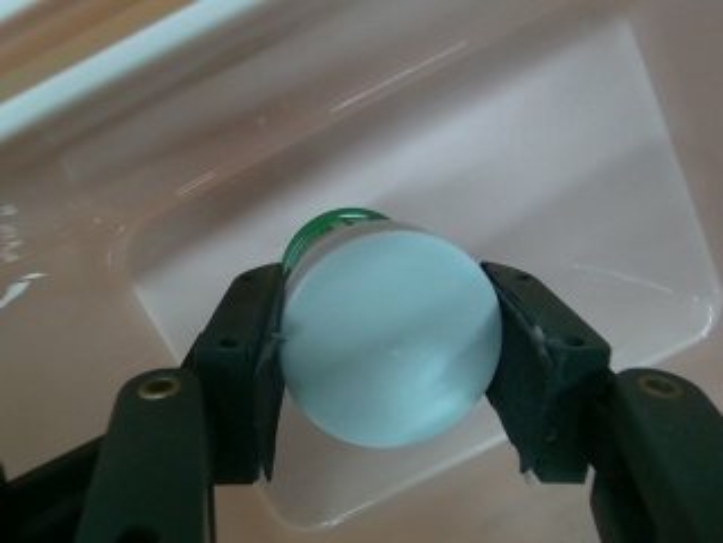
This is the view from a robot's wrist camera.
Could you estimate how far the small bottle near (387, 333) is from the camera?
Options: 17.0 cm | 32.5 cm | 8.9 cm | 62.3 cm
Answer: 8.9 cm
Find the depth of the point at (380, 485).
Options: 34.5 cm | 20.4 cm
Answer: 20.4 cm
What is the direct line distance between the box floor near (559, 170) and the small bottle near (387, 333)?
Options: 12.8 cm | 8.4 cm
Answer: 12.8 cm
Tell me how far into the scene the box floor near (559, 170) sits, measured from the camera.
Options: 40.1 cm | 18.6 cm
Answer: 18.6 cm
how far is it the point at (380, 485) to the point at (116, 277)
Options: 20.2 cm | 13.3 cm
Answer: 13.3 cm
depth check: the point at (136, 299) vs the point at (541, 322), which is farther
Options: the point at (136, 299) | the point at (541, 322)
Answer: the point at (136, 299)
